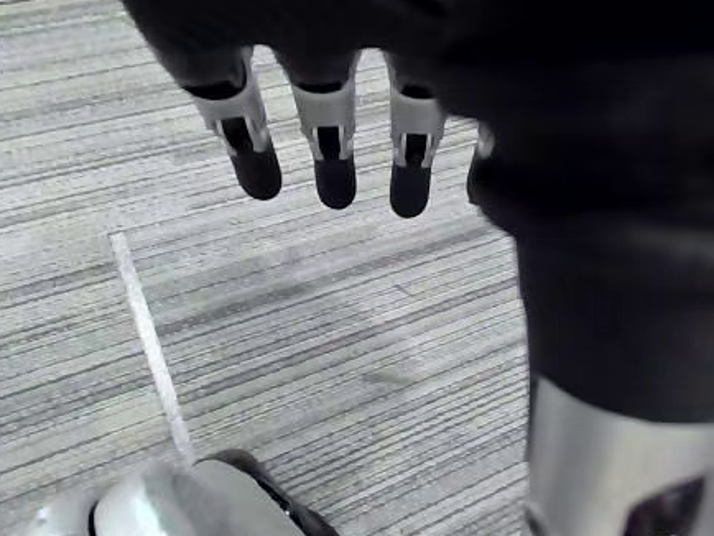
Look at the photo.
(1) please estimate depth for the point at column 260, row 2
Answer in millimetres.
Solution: 84
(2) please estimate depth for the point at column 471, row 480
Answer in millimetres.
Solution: 477
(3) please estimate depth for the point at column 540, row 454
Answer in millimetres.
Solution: 104
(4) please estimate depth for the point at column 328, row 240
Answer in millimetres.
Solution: 562
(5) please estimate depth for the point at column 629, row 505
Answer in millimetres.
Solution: 95
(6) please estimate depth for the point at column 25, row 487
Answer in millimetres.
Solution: 423
